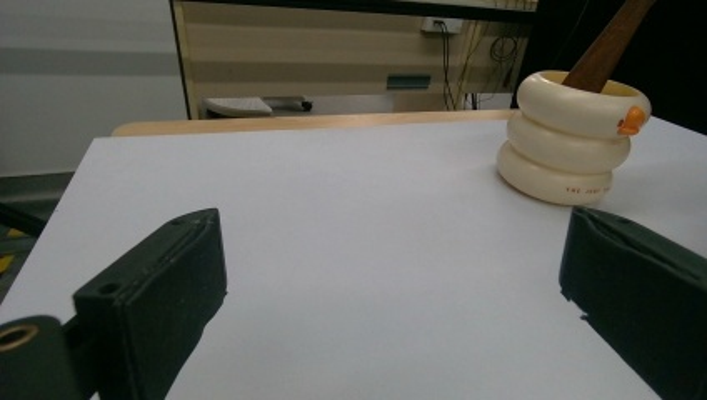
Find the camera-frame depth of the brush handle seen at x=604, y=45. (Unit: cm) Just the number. 30.2
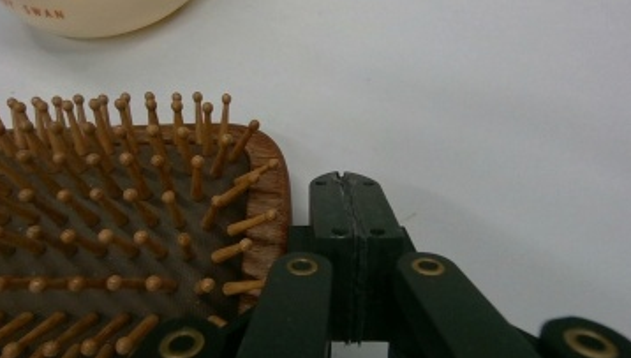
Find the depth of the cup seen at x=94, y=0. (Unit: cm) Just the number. 15.0
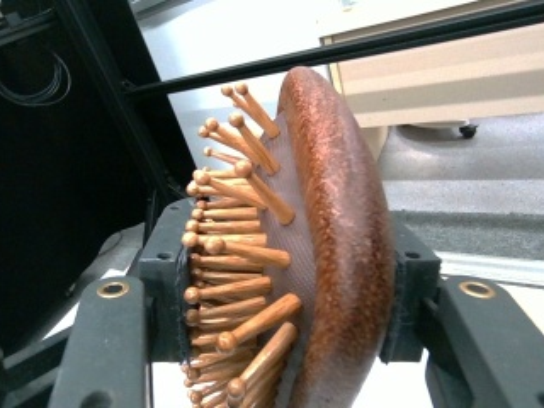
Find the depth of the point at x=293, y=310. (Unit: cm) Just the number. 7.7
